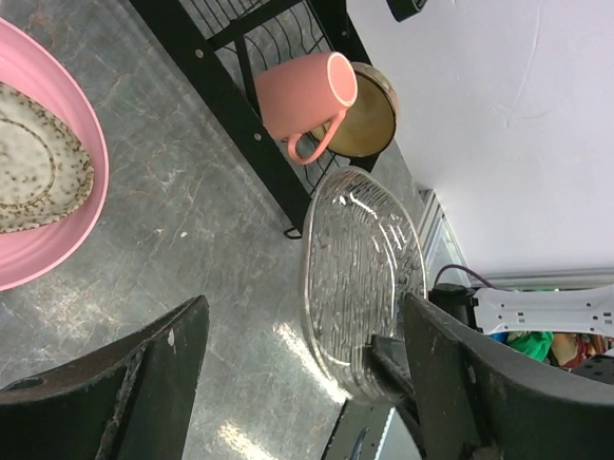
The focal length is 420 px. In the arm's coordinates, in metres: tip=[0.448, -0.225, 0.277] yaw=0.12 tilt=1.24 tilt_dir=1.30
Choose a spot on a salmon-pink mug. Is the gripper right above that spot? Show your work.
Salmon-pink mug: pixel (303, 91)
Where the gripper would land: (58, 315)
Gap right in the image ~ 0.183 m
Gap up in the image ~ 0.236 m
Image right, in the arm's axes = (cos(yaw), sin(yaw)) = (cos(0.12), sin(0.12)) = (0.993, 0.120)
Image up, in the arm's axes = (-sin(yaw), cos(yaw)) = (-0.120, 0.993)
Move = gap right * image right + gap up * image up = 0.183 * (0.993, 0.120) + 0.236 * (-0.120, 0.993) = (0.153, 0.256) m
Target = tip + move = (0.448, -0.225) + (0.153, 0.256) = (0.601, 0.031) m
Distance to move = sqrt(0.153**2 + 0.256**2) = 0.298 m
Lined up (within 0.02 m)? 0.298 >= 0.02, so no
